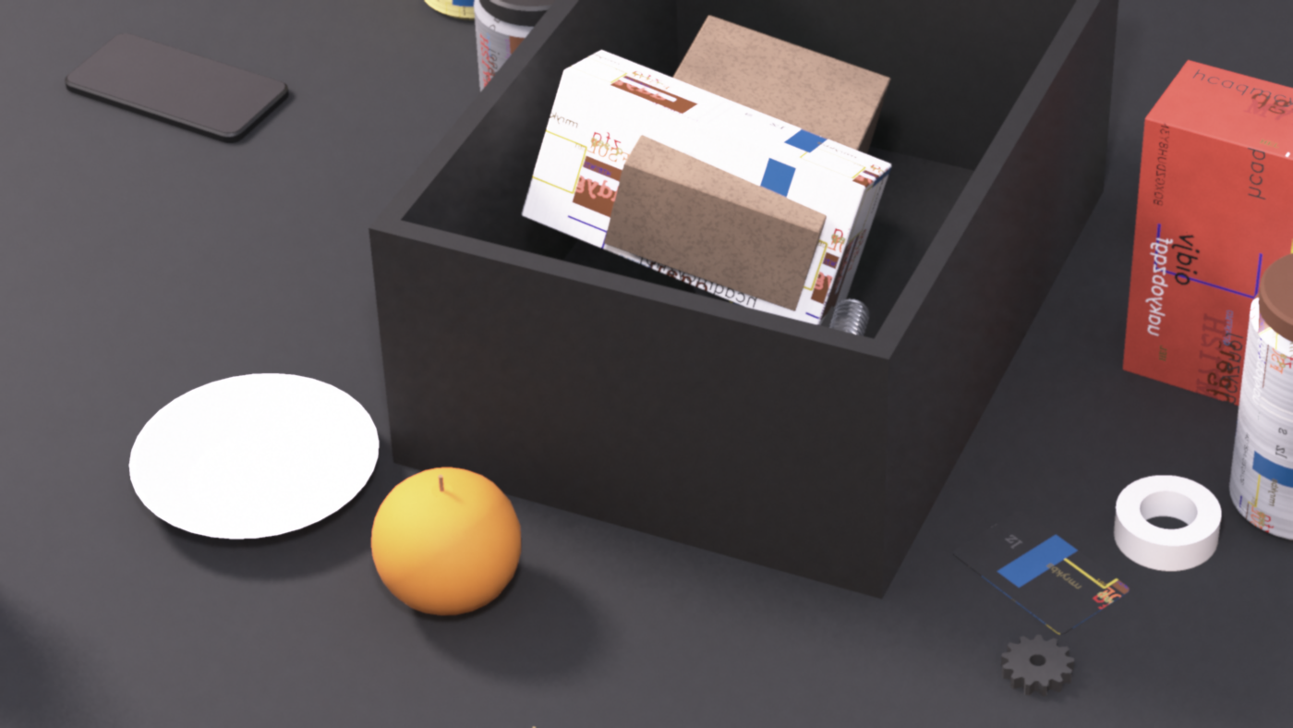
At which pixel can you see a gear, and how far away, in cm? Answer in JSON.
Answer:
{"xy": [1034, 675], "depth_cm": 166.2}

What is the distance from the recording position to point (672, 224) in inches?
68.97

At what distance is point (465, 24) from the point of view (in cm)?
216.7

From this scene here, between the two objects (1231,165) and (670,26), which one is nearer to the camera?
(1231,165)

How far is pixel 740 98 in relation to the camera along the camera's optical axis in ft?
5.944

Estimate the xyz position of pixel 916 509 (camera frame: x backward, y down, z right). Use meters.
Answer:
(-1.744, 0.080, 0.149)

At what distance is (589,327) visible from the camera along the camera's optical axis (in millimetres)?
1687

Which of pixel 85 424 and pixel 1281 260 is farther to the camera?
pixel 85 424

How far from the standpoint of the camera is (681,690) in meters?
1.672

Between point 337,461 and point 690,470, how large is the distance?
0.219 metres

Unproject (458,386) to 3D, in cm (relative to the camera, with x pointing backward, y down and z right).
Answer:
(-175.7, 1.3, -10.5)

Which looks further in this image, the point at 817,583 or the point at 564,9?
the point at 564,9

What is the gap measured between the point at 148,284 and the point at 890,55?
486 mm

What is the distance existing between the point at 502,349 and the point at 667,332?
0.108m

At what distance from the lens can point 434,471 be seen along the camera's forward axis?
5.597 ft

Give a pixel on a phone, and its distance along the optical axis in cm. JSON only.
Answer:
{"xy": [177, 88], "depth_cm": 210.3}

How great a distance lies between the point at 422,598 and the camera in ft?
5.529

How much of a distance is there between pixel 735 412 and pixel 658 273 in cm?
27.8

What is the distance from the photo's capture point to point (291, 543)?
176.9 centimetres
